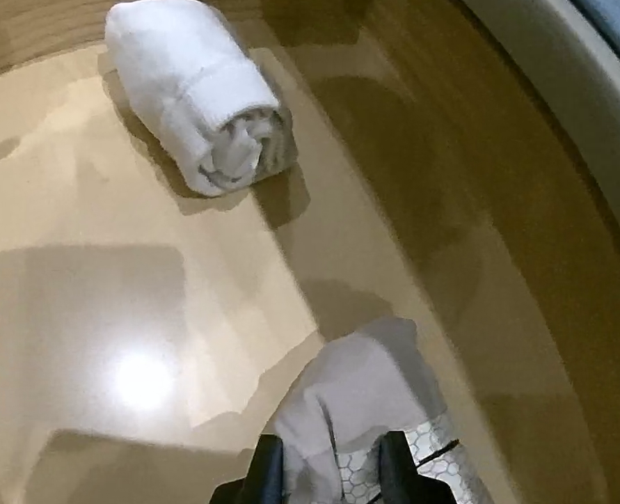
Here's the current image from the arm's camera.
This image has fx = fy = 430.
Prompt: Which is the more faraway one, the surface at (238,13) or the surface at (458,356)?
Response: surface at (238,13)

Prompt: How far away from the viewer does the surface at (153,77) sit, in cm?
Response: 13.8

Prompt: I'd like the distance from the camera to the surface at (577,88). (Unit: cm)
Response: 6.8

